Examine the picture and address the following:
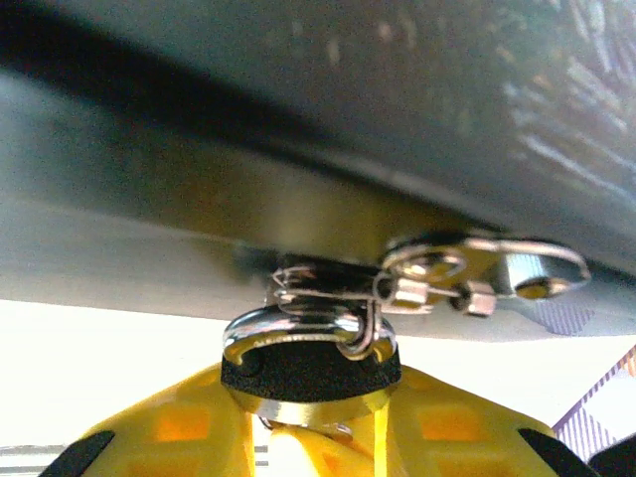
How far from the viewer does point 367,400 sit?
0.07 meters

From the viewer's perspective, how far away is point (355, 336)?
6.6 cm

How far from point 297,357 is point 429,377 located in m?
0.03

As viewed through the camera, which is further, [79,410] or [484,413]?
[79,410]

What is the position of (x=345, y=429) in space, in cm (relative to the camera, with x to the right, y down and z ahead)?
(0.9, 5.4, 11.1)

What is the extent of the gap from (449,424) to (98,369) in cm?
24.8

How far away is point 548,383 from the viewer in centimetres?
50.9

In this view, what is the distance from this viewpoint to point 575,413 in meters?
0.63

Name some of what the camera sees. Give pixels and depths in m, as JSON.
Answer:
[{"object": "padlock", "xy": [308, 359], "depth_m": 0.071}]

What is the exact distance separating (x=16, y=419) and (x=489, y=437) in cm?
29.9

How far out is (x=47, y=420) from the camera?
25.6cm

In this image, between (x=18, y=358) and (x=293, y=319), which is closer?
(x=293, y=319)

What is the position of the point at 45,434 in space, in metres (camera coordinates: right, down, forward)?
(-0.181, 0.132, 0.262)

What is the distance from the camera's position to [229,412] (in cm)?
6.9

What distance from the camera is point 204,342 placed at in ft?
0.88

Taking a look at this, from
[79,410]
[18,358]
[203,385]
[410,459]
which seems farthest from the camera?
[79,410]

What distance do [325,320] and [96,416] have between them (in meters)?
0.28

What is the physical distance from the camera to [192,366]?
275mm
